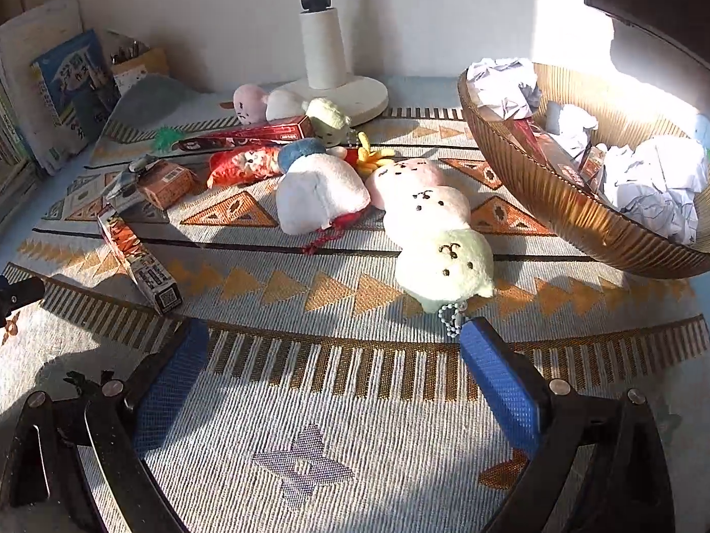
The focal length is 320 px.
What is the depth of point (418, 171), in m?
0.19
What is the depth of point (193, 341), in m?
0.09
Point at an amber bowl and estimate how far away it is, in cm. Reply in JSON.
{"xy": [558, 196], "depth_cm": 11.6}
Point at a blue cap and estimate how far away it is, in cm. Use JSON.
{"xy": [300, 150], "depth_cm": 21.1}
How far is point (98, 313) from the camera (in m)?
0.17
